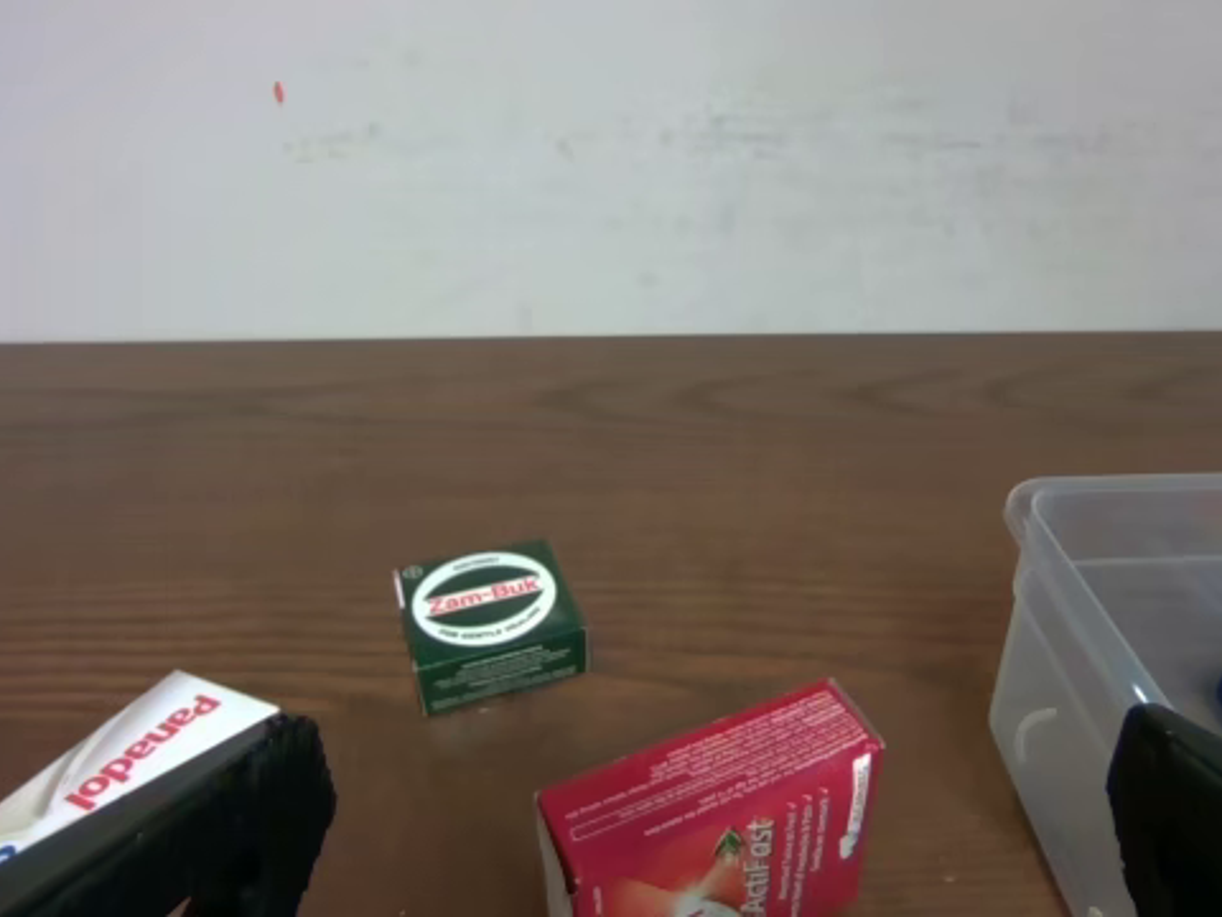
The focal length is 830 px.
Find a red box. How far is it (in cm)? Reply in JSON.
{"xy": [709, 829], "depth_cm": 19.5}
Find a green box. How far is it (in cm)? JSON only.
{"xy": [495, 627], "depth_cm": 31.3}
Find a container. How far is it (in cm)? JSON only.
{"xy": [1185, 569], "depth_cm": 28.7}
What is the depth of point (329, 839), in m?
0.264
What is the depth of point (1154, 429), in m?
0.515
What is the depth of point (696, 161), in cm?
55.6
